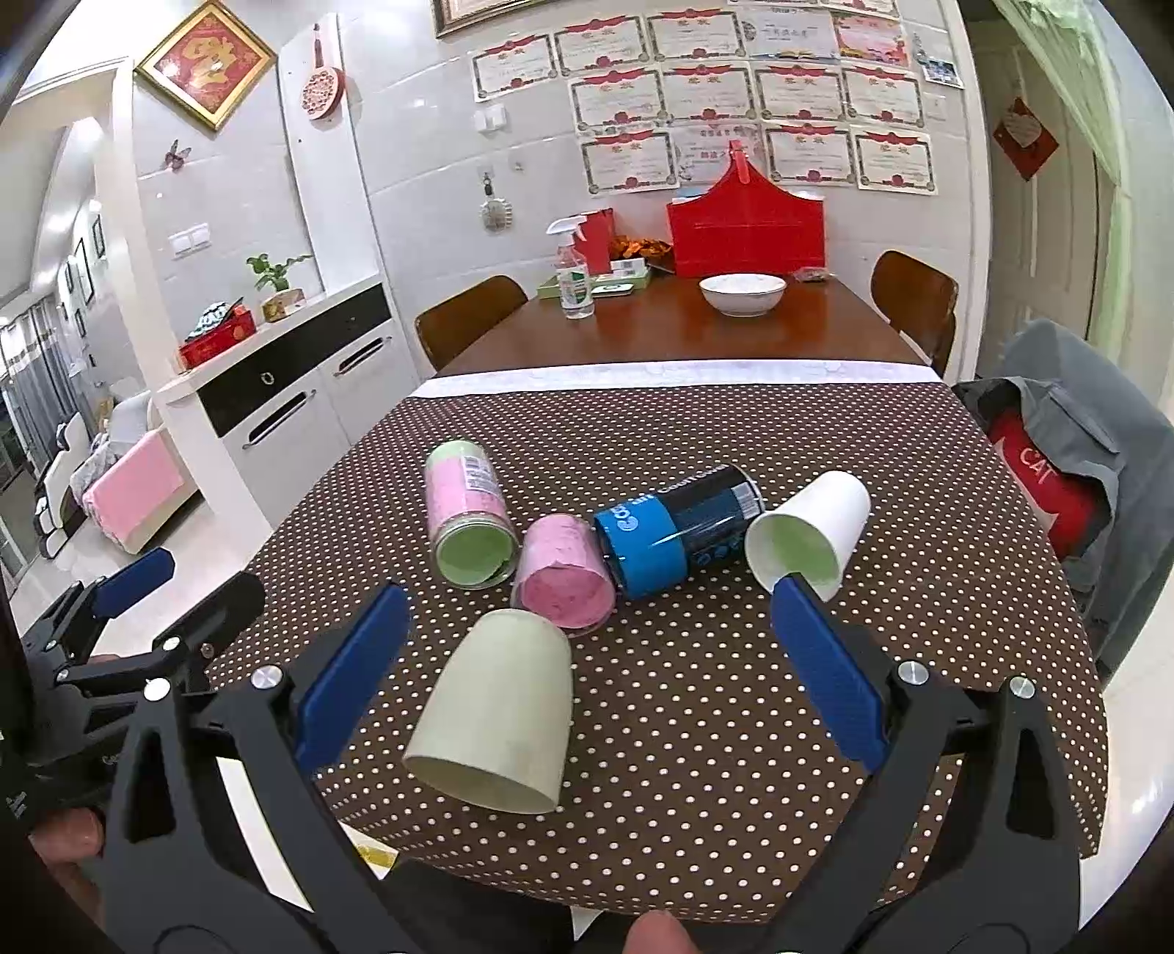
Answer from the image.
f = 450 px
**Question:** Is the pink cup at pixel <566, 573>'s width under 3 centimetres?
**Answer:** No

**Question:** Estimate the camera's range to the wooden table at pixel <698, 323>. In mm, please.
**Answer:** About 787 millimetres from the camera.

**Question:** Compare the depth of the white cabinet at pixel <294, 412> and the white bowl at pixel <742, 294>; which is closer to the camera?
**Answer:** The white bowl is closer.

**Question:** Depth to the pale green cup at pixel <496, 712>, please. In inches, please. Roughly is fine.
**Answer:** The camera is 7 inches from the pale green cup at pixel <496, 712>.

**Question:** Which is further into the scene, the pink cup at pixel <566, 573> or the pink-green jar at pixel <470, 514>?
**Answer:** The pink-green jar is further away.

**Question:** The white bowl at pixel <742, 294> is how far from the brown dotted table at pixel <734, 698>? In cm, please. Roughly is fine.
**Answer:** It's about 70 centimetres.

